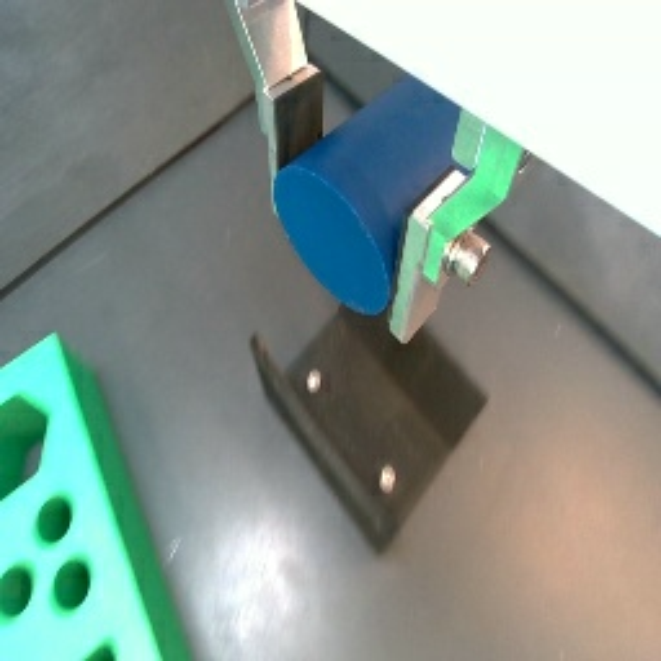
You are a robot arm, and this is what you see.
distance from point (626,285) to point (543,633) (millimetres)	204
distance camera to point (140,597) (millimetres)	223
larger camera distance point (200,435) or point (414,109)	point (200,435)
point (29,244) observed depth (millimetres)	348
